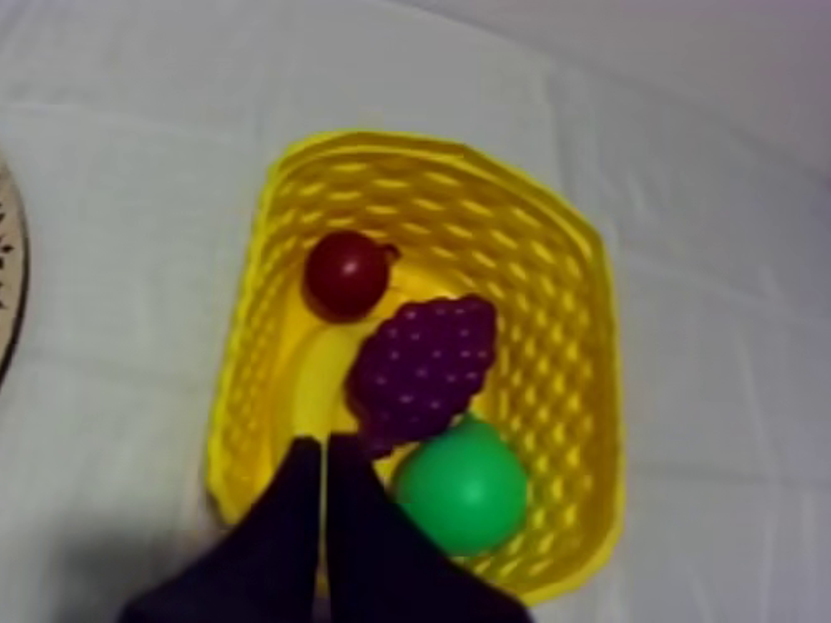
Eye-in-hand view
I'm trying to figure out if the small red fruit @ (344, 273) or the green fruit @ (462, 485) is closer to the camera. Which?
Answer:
The green fruit sits closer.
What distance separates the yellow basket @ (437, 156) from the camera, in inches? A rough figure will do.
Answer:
Somewhere near 12 in.
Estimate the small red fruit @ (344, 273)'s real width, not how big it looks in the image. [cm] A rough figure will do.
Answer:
4 cm wide.
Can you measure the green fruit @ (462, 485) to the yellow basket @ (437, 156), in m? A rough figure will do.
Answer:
The distance is about 0.16 m.
